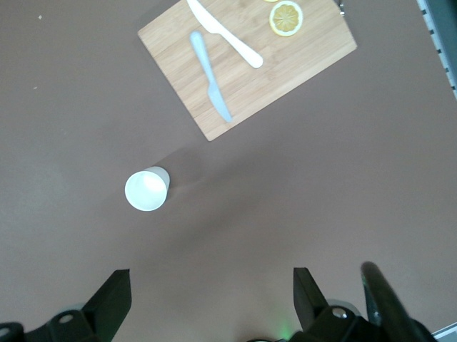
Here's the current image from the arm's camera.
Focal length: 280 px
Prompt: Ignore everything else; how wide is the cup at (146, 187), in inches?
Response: roughly 3.1 in

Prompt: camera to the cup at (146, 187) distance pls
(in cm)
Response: Roughly 50.9 cm.

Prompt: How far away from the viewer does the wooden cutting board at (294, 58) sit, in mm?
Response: About 511 mm.

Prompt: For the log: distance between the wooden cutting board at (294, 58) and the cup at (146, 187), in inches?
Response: Just about 14.3 in.

